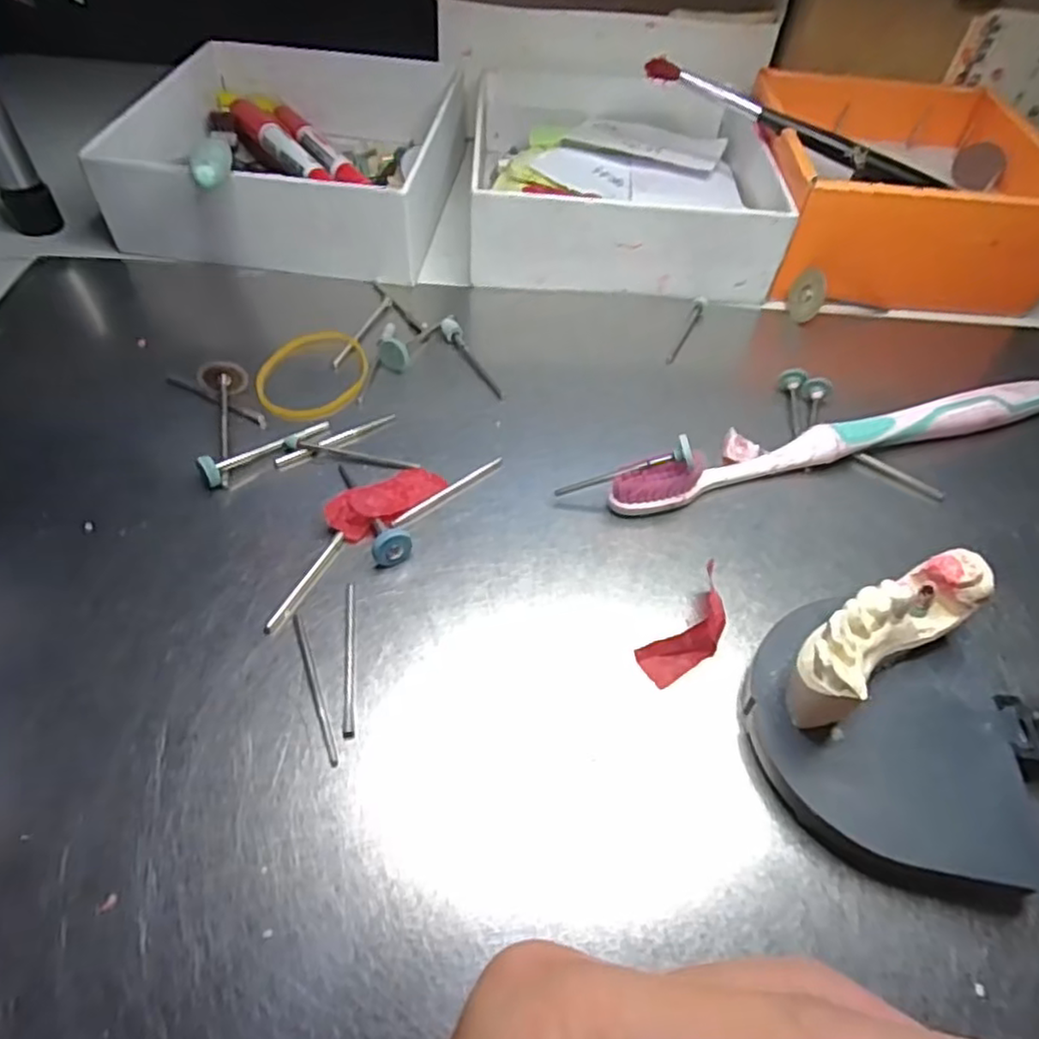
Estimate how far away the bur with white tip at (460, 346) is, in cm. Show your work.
Edges: (447, 316), (501, 400)
Physical size ≈ 3.8 cm
Size in pixels = sqrt((501 - 447)^2 + (400 - 316)^2) = 100 px
Focal length ≈ 680 px
Depth = focal length * physical size / size in pixels = 680 * 3.8 / 100 = 25.8 cm
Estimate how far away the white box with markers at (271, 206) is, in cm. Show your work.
Edges: (81, 148), (451, 189)
Physical size ≈ 17.7 cm
Size in pixels = sqrt((451 - 81)^2 + (189 - 148)^2) = 372 px
Depth = focal length * physical size / size in pixels = 680 * 17.7 / 372 = 32.4 cm
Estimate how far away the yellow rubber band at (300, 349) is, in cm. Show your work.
Edges: (255, 377), (368, 376)
Physical size ≈ 4.2 cm
Size in pixels = sqrt((368 - 255)^2 + (377 - 376)^2) = 113 px
Depth = focal length * physical size / size in pixels = 680 * 4.2 / 113 = 25.3 cm
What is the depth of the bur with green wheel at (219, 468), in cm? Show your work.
Edges: (196, 465), (329, 427)
Physical size ≈ 4.5 cm
Size in pixels = sqrt((329 - 196)^2 + (465 - 427)^2) = 138 px
Depth = focal length * physical size / size in pixels = 680 * 4.5 / 138 = 22.2 cm
